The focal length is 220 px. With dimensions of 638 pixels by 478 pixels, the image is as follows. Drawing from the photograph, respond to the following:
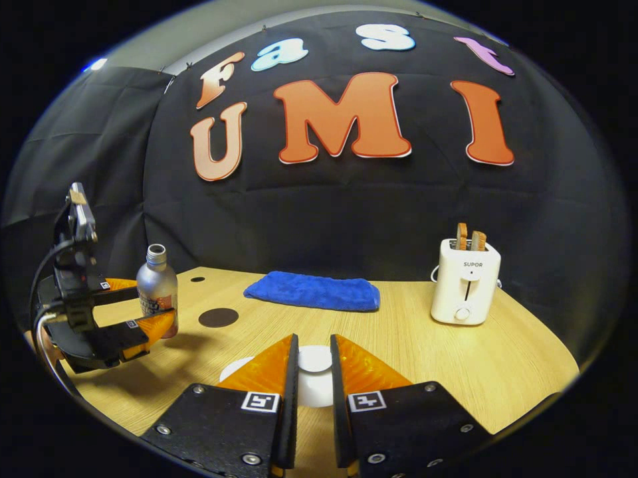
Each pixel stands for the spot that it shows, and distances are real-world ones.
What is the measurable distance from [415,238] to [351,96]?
1.536ft

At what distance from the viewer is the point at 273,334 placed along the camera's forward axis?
0.35 meters

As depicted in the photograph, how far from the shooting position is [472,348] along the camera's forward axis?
225 millimetres

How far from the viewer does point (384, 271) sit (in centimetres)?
56.6

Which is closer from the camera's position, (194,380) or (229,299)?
(194,380)

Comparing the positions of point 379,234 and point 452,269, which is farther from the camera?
point 379,234

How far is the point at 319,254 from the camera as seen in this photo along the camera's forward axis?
2.014 feet

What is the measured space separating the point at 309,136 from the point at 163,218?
30.22 inches

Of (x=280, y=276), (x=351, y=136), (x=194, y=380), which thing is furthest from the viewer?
(x=280, y=276)

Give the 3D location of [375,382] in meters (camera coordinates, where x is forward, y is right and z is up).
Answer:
(0.078, 0.028, -0.079)

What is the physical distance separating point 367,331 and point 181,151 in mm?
983

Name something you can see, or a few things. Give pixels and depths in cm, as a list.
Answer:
- toaster (464, 282): 28.5 cm
- towel (313, 291): 51.7 cm

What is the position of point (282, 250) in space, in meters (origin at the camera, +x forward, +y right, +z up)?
(0.654, -0.115, -0.041)

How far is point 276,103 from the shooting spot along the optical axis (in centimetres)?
52.7

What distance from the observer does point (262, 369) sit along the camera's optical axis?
92mm

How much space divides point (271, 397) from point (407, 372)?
0.833 feet

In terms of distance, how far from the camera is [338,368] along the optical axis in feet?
0.31

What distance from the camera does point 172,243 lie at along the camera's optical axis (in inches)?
31.72
